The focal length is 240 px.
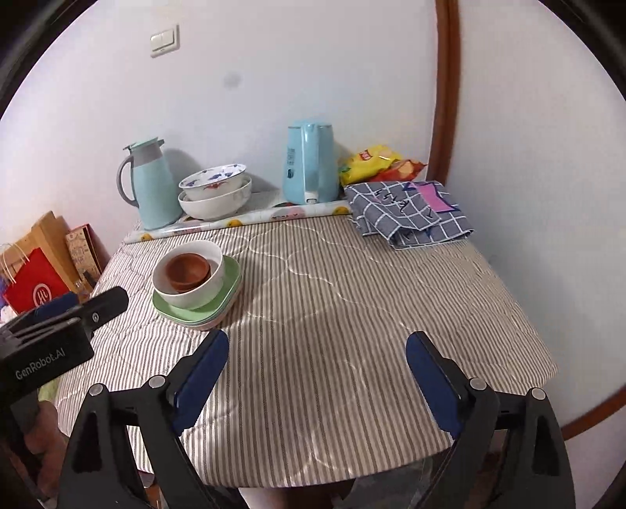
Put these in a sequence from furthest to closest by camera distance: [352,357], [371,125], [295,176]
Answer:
1. [371,125]
2. [295,176]
3. [352,357]

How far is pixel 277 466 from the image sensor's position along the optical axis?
0.634ft

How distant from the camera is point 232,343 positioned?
0.313m

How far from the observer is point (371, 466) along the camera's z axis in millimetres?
192

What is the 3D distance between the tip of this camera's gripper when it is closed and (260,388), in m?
0.193

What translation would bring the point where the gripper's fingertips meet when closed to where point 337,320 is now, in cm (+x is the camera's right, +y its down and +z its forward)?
(2.8, 4.2, 21.5)

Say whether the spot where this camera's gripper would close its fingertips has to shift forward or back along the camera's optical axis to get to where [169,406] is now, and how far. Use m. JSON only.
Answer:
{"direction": "back", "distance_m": 0.067}

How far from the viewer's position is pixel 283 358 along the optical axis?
11.78 inches

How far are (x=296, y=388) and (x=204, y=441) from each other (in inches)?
5.43

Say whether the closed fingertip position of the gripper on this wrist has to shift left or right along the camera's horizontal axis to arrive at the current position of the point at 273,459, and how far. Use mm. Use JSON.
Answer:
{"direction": "left", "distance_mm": 50}

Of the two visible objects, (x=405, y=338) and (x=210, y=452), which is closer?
(x=210, y=452)

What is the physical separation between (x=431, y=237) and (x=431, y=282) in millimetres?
136

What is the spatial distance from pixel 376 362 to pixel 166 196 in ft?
1.999

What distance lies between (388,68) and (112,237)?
108.4 cm

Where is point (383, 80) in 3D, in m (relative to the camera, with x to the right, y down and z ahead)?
(0.187, -0.533, 0.520)

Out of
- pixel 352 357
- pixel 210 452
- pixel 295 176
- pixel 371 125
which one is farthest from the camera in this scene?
pixel 371 125

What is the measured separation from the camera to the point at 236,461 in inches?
7.62

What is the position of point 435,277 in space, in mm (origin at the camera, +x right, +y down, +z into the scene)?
(215, 19, 404)

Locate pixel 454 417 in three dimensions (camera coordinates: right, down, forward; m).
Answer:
(0.047, 0.051, 0.061)

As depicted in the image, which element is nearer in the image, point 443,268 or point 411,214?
point 443,268

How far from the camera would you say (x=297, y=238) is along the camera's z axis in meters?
0.496

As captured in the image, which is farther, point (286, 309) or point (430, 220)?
point (430, 220)

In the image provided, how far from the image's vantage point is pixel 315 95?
0.533 meters

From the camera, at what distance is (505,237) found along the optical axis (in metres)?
0.481

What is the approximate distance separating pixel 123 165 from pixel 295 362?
596mm

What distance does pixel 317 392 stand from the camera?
264mm

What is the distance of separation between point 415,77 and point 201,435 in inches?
36.79
